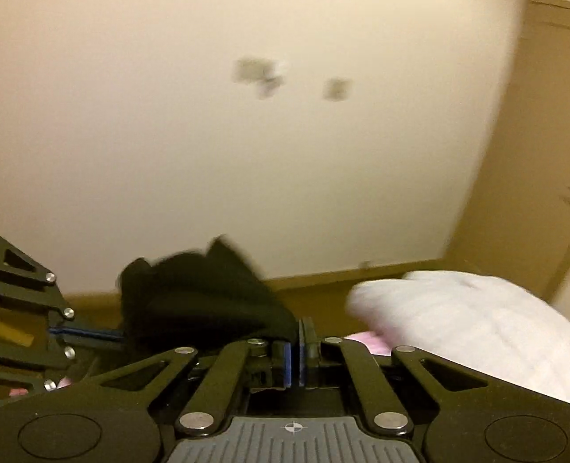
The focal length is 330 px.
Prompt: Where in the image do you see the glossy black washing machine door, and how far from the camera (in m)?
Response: not found

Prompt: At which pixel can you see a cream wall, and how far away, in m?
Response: (250, 139), 1.23 m

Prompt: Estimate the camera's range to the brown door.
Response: 1.30 m

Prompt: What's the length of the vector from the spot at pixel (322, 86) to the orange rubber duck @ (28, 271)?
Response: not in frame

